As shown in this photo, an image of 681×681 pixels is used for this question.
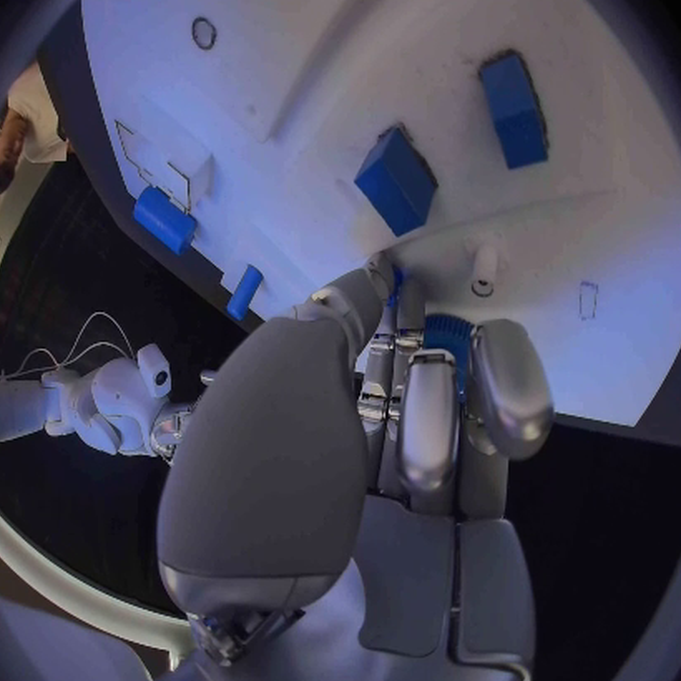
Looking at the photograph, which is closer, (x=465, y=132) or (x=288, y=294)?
(x=465, y=132)

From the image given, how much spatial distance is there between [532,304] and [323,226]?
0.110 meters

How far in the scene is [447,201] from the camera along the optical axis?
6.8cm

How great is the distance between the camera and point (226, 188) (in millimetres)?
126

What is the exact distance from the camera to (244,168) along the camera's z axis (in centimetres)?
10.6

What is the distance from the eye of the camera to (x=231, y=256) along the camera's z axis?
0.196m

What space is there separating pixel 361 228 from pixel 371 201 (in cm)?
3.9

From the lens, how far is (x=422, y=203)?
2.41 inches

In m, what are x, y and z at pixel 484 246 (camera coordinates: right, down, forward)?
(0.058, -0.031, 0.079)

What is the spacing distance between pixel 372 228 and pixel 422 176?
0.125 ft

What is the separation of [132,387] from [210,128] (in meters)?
0.248

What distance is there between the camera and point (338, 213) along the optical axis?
3.97 inches

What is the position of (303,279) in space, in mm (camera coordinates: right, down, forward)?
(-29, -39, 174)

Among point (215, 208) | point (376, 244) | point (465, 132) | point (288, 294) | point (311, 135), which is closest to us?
point (465, 132)

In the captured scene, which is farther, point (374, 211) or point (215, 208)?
point (215, 208)

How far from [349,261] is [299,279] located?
59 mm

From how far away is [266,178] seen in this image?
0.351 ft

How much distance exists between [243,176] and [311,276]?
0.247 feet

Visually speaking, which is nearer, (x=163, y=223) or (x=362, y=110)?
(x=362, y=110)

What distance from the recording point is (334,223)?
108mm

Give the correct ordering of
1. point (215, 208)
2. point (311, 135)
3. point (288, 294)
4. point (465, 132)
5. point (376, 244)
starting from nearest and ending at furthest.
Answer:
point (465, 132)
point (311, 135)
point (376, 244)
point (215, 208)
point (288, 294)

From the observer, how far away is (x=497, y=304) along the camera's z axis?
0.097 m

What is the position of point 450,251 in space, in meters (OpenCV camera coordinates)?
(0.049, -0.032, 0.091)
